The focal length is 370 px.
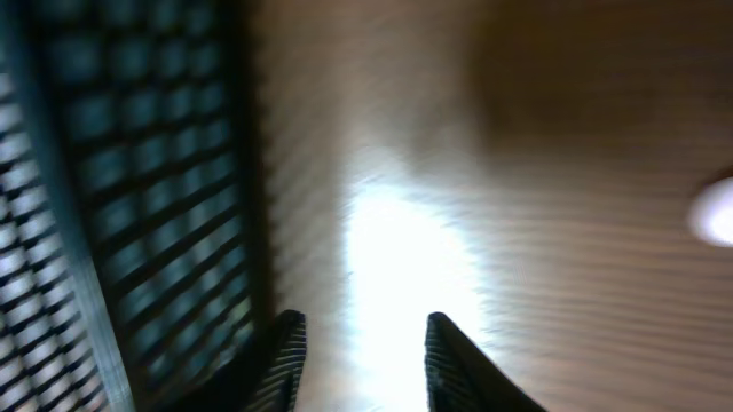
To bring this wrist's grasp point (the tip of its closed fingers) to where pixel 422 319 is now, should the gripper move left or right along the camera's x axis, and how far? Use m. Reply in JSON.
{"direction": "right", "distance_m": 0.025}

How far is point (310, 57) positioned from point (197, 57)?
0.038 m

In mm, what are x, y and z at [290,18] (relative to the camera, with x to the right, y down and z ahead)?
(-26, -66, 131)

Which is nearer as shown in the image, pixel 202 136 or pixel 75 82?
pixel 75 82

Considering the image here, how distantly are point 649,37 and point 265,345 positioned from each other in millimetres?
129

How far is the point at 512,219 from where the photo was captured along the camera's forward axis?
0.132 metres

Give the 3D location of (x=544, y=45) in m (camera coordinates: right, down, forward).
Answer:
(0.055, -0.048, 0.112)

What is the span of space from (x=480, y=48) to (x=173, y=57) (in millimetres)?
94

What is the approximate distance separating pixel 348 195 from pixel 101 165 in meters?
0.082

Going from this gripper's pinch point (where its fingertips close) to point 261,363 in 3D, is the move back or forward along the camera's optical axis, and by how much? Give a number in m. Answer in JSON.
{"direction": "back", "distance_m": 0.031}

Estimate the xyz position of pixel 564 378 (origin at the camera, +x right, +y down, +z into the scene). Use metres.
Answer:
(0.081, 0.070, 0.148)

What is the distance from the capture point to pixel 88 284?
89 millimetres

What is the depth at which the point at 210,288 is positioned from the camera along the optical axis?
0.438 ft

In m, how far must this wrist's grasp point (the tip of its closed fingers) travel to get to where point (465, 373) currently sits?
0.037

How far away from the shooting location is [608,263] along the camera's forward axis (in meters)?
0.128

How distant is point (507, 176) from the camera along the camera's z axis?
0.420ft

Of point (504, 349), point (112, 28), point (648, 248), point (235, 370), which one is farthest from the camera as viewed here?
point (504, 349)

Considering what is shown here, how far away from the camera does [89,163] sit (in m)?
0.086

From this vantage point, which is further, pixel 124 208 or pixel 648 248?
pixel 648 248

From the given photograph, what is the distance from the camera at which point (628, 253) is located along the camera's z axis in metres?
0.125

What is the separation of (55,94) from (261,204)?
89 mm

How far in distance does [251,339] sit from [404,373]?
0.071m

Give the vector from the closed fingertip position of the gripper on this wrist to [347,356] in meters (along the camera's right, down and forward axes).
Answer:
(-0.007, 0.037, 0.081)

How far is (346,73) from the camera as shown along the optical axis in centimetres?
13.2

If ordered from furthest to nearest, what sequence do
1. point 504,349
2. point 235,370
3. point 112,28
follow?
point 504,349
point 112,28
point 235,370

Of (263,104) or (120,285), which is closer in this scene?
(120,285)

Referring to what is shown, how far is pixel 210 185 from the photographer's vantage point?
0.129 m
